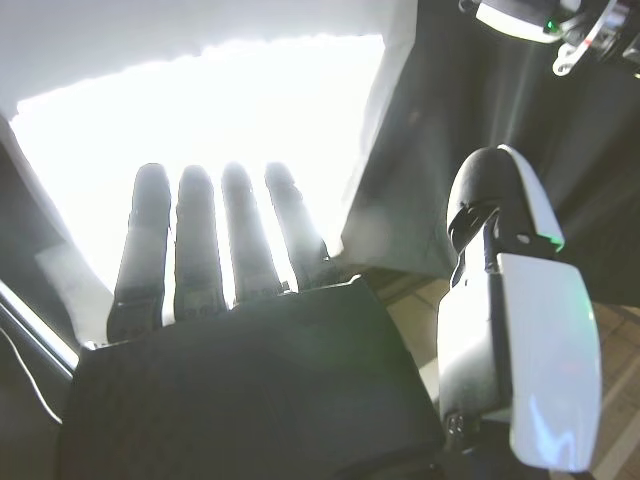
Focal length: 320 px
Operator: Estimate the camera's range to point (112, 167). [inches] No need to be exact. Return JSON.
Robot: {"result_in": 12}
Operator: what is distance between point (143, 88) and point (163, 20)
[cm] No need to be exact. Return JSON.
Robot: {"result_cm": 6}
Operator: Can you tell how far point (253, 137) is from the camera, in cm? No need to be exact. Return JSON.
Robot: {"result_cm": 35}
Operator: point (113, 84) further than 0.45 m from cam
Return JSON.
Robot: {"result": false}
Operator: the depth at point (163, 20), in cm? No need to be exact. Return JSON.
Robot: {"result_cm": 25}
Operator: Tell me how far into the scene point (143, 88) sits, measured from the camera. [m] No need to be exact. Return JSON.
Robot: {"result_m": 0.27}
